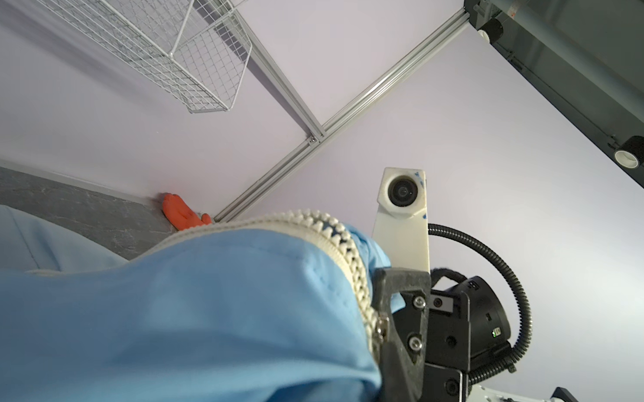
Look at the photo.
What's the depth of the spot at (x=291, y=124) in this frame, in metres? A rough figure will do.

0.81 m

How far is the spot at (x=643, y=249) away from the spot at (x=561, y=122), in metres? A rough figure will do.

0.34 m

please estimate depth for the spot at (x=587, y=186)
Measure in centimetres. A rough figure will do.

64 cm

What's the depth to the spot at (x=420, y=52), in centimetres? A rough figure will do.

82 cm

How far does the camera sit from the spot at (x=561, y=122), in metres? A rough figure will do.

0.69 m

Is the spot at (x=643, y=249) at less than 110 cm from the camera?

yes

